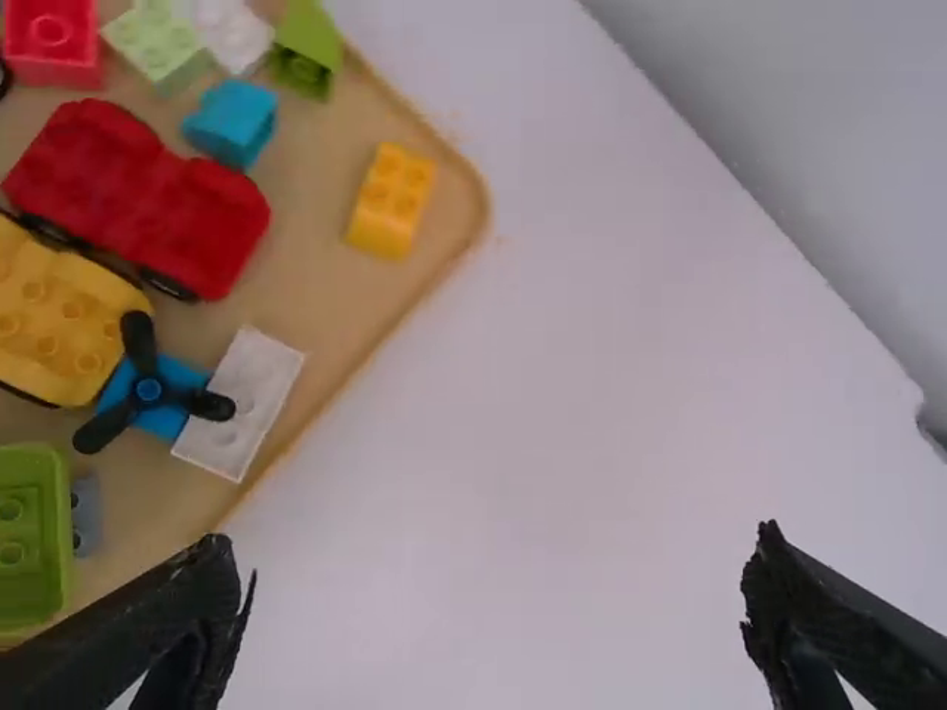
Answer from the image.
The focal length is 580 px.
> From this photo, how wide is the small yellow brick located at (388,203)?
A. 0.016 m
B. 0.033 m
B. 0.033 m
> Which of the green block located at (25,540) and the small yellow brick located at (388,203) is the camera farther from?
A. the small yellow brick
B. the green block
A. the small yellow brick
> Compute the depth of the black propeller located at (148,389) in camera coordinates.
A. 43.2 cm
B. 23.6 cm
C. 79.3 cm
B. 23.6 cm
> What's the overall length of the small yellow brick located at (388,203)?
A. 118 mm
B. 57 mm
B. 57 mm
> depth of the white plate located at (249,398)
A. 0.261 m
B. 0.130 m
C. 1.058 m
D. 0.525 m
A. 0.261 m
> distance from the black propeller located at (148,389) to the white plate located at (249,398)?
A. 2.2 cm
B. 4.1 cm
B. 4.1 cm
